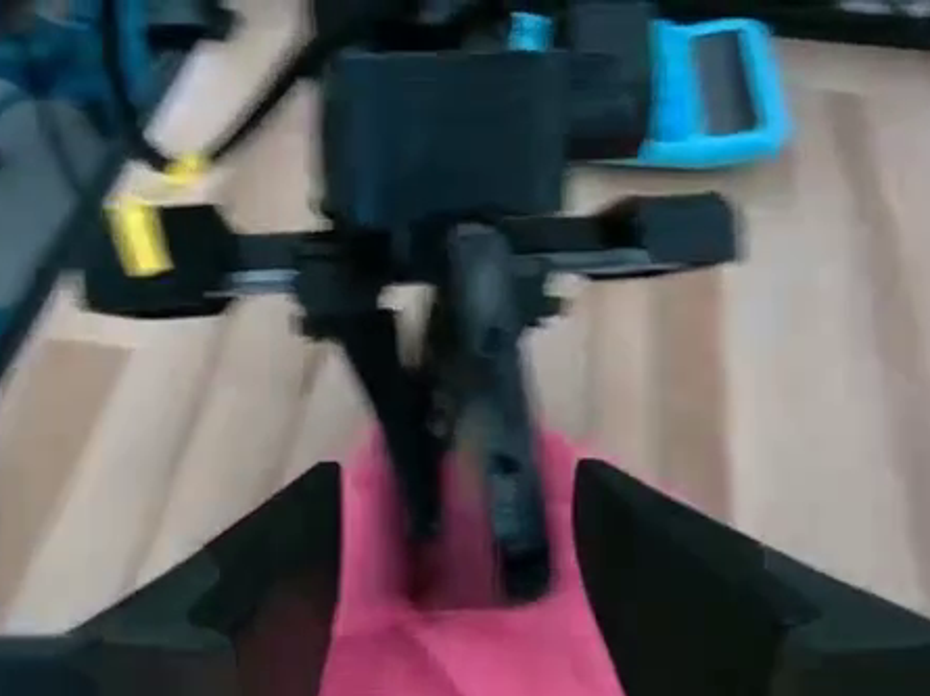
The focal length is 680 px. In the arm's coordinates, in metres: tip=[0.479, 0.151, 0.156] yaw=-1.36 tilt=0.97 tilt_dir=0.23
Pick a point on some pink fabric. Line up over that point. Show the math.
Pink fabric: pixel (456, 678)
Going straight down, the gripper lands at: (442, 675)
Error right in the picture ≈ 0.004 m
Error up in the picture ≈ 0.000 m
Picture right, in the arm's axes = (cos(yaw), sin(yaw)) = (cos(-1.36), sin(-1.36)) = (0.209, -0.978)
Picture up, in the arm's axes = (-sin(yaw), cos(yaw)) = (0.978, 0.209)
Move = error right × picture right + error up × picture up = 0.004 × (0.209, -0.978) + 0.000 × (0.978, 0.209) = (0.001, -0.004) m
Target = tip + move = (0.479, 0.151) + (0.001, -0.004) = (0.480, 0.147) m
Distance to move = √(0.001² + (-0.004)²) = 0.004 m
Already lined up (within 0.02 m)? 0.004 < 0.02, so yes
